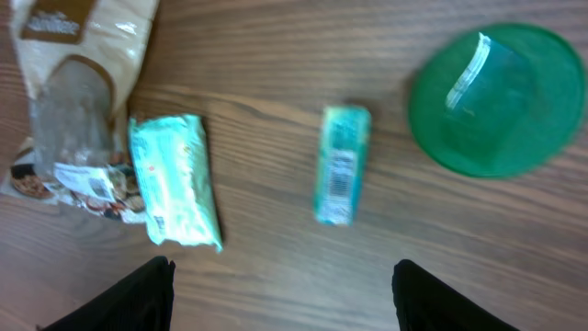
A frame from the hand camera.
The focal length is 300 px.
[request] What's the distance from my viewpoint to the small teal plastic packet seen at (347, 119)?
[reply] 17.7 centimetres
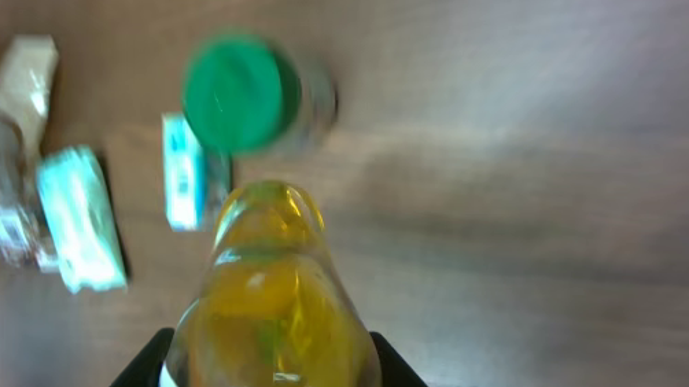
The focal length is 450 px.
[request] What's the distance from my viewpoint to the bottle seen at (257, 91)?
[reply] 23.4 centimetres
